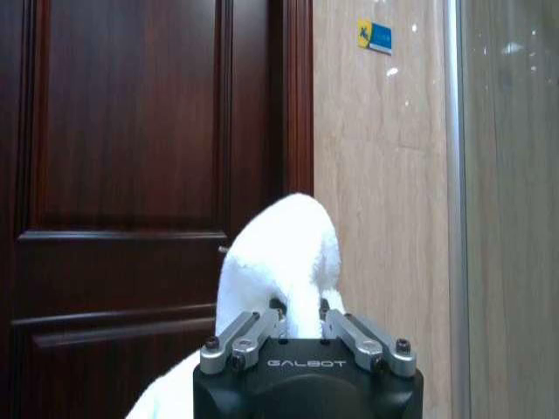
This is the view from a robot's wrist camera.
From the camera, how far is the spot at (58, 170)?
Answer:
I'd say 63.7 cm.
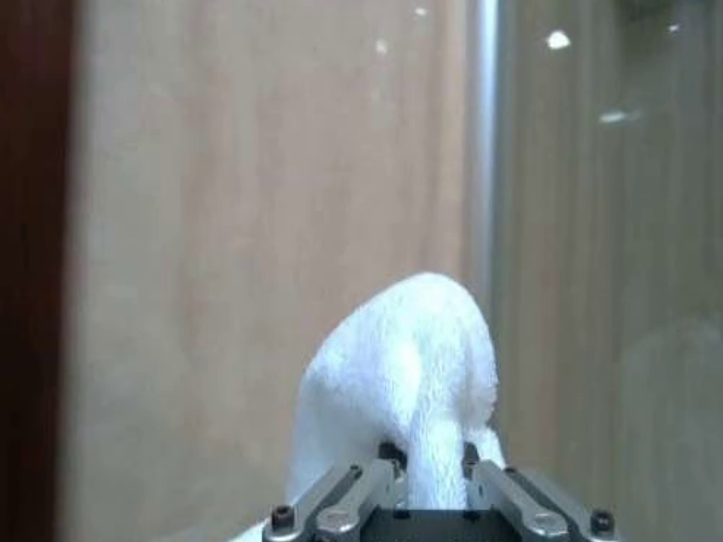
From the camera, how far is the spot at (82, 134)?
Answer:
I'd say 34.7 cm.
